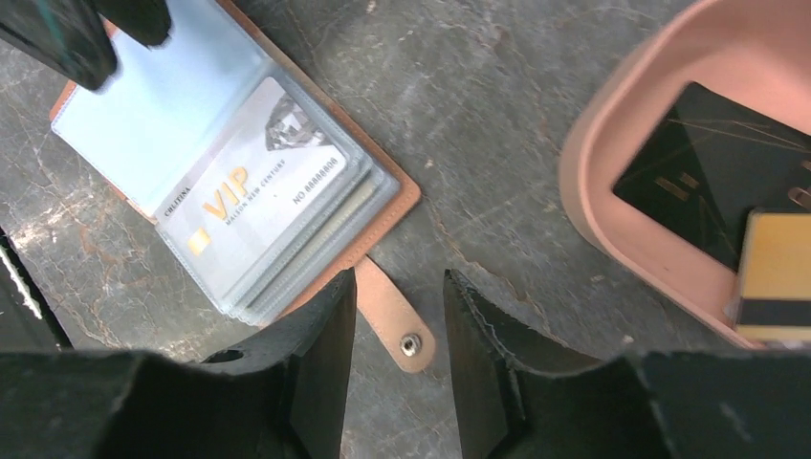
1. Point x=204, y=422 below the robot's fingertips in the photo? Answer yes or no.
Yes.
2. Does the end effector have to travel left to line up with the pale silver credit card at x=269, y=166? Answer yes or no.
yes
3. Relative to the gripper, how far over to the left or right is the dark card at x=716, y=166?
Roughly 13.1 cm to the right.
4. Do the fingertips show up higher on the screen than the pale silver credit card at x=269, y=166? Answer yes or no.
No.
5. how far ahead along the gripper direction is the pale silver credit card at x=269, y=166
4.9 cm.
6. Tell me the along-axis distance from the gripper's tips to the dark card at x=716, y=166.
Still 4.6 cm.
